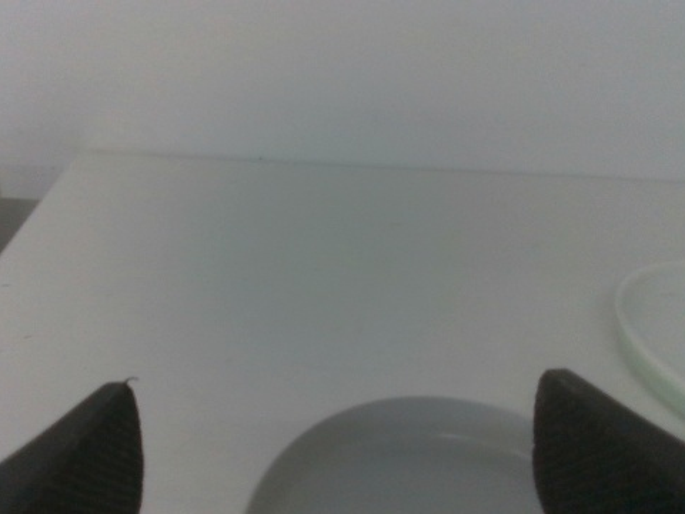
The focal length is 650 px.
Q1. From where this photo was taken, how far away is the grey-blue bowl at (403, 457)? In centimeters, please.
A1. 32.5 cm.

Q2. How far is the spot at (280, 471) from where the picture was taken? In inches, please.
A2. 11.9 in.

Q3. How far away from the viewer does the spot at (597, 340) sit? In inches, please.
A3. 16.8 in.

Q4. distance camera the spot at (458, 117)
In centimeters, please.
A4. 61.9 cm.

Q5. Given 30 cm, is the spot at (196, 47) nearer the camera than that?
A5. No.

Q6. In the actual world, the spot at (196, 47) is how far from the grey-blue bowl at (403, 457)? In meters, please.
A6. 0.412 m.

